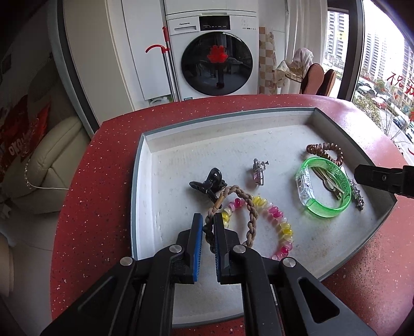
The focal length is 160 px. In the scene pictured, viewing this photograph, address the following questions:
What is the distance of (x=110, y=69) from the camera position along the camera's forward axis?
56.1cm

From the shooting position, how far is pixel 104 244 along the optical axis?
13.9cm

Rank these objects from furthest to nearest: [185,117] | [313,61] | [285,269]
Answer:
1. [313,61]
2. [185,117]
3. [285,269]

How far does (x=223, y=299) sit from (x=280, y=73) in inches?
43.00

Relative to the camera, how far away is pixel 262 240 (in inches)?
5.02

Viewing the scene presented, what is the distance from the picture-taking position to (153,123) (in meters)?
0.283

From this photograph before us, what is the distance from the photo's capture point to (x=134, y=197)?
13.4cm

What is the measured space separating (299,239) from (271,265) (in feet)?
0.247

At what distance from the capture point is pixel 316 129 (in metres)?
0.228

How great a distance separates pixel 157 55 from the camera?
0.789 meters

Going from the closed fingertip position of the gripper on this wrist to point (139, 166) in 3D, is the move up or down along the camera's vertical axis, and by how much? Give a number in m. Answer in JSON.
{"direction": "up", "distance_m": 0.046}

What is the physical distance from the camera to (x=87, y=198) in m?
0.182

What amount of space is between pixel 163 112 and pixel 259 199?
26.7cm

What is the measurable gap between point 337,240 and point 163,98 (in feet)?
4.035

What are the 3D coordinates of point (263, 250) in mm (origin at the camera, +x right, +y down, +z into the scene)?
(47, 63, 121)

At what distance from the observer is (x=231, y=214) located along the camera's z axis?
0.142 m

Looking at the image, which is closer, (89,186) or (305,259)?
(305,259)

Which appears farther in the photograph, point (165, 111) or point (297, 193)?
point (165, 111)

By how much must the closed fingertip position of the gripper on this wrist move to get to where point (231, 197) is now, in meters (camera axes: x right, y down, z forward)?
(0.022, -0.015, 0.029)

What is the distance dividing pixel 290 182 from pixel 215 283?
0.131 metres

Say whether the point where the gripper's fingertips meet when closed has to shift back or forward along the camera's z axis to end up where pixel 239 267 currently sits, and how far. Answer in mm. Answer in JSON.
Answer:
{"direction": "back", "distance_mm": 59}

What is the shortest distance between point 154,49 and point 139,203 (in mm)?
1091

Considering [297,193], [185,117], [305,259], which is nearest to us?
[305,259]

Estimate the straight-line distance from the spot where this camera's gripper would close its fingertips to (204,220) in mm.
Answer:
19

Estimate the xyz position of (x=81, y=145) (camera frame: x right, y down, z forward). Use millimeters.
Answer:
(-819, -202, 768)

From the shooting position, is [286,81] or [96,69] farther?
[286,81]

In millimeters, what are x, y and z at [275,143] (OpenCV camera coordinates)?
(94, -49, 210)
